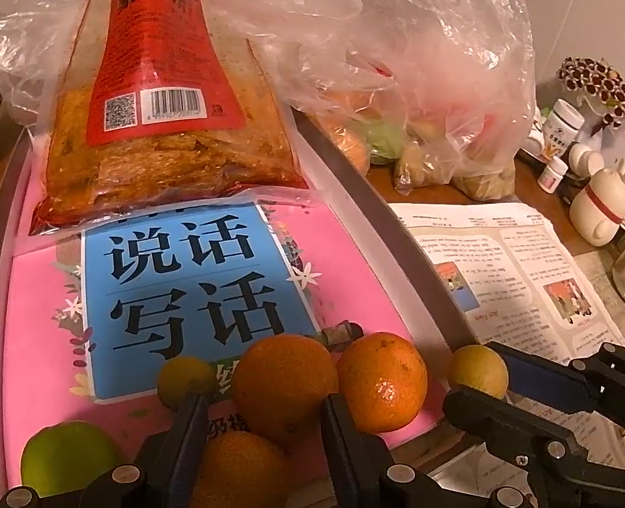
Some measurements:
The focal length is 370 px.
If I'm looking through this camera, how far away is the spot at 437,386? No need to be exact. I'd say 17 centimetres.
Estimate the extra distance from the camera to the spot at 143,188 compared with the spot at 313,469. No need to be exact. That's about 6 centimetres.
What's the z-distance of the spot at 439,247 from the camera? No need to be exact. I'd estimate 27 centimetres.
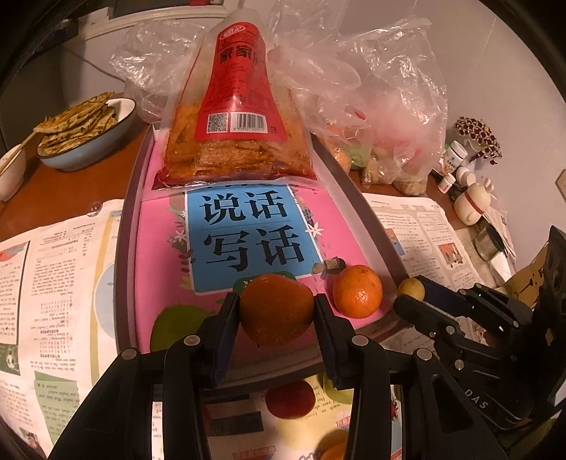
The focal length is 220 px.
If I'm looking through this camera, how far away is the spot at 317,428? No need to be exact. I'd say 12 centimetres.
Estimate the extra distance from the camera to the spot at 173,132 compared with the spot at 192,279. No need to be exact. That's about 4 centimetres.
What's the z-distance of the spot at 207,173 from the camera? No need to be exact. I'd estimate 20 centimetres.
